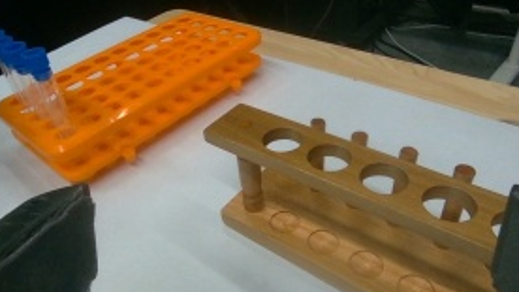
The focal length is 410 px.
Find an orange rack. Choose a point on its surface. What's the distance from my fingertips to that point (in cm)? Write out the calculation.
Where the fingertips would meet: at (283, 207), depth ≈ 11.2 cm
Orange rack: at (134, 87), depth ≈ 36.5 cm
Forward = object depth − fingertip depth = 36.5 − 11.2 = 25.3 cm
Right of the fingertips ≈ -11.3 cm
Down from the fingertips ≈ -8.9 cm
Distance = √(forward² + right² + down²) = √(25.3² + (-11.3)² + (-8.9)²) = 29.1 cm
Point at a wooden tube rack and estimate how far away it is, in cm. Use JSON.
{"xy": [399, 259], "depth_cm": 24.3}
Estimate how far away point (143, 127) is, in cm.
36.7
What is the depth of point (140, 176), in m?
0.35
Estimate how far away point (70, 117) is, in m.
0.33
